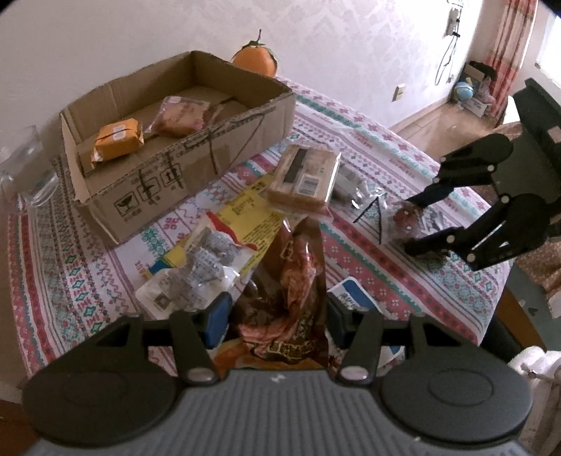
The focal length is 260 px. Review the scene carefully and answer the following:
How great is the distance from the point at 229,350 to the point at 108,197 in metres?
0.156

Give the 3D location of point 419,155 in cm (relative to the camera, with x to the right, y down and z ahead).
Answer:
(20.8, -11.7, 32.8)

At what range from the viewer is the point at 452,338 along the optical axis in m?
0.066

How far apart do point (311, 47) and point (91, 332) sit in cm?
71.5

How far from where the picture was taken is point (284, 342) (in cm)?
13.2

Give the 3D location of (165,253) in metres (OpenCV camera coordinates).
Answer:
(-0.103, 0.016, 0.226)

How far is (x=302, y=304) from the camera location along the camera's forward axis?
0.461ft

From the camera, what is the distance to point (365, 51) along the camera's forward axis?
0.674m

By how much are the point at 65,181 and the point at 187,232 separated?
239 millimetres

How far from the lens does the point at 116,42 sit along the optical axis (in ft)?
0.850

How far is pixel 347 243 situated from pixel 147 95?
0.391 m

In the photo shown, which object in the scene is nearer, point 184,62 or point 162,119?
point 162,119

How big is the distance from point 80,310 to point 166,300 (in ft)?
0.336

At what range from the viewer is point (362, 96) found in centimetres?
85.5

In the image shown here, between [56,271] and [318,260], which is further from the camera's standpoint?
[56,271]

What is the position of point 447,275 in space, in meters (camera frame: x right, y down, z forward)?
(0.173, 0.040, 0.222)

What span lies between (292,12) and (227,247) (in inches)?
21.87

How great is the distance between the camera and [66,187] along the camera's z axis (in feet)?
0.900

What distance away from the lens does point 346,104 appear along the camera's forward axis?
82.4 centimetres

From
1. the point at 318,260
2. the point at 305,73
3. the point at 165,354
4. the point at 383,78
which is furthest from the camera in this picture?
the point at 383,78

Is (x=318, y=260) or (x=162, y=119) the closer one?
(x=318, y=260)

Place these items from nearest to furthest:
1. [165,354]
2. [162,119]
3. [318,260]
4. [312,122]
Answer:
[318,260]
[165,354]
[162,119]
[312,122]

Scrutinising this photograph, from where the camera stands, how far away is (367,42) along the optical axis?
648mm
